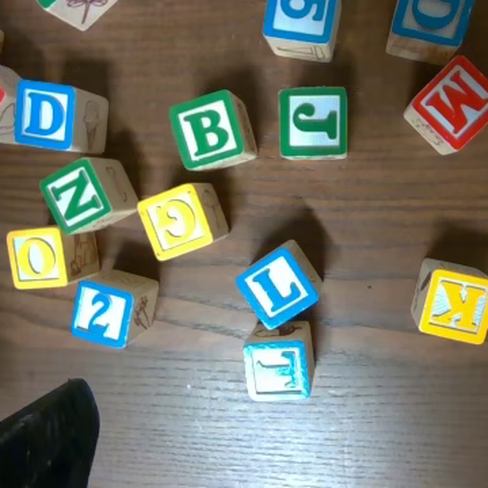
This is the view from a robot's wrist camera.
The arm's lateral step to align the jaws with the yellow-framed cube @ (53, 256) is 12.4 cm to the left.
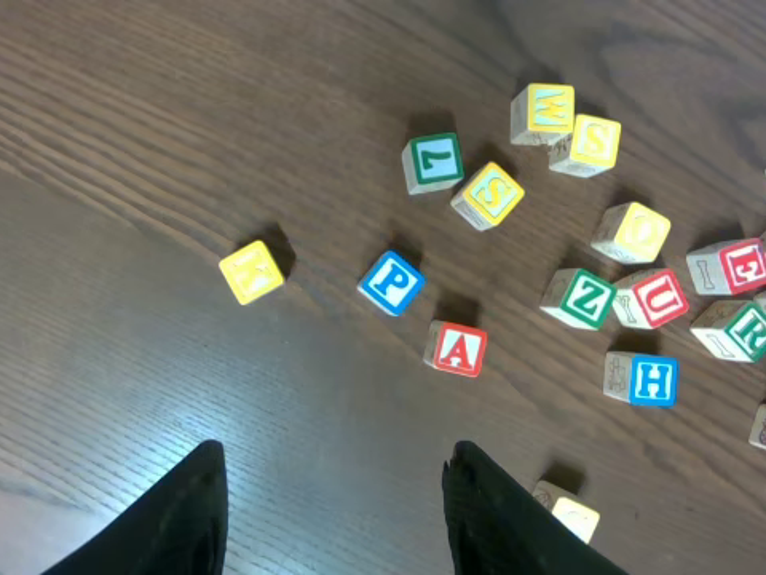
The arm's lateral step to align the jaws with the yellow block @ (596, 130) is 16.7 cm to the right.
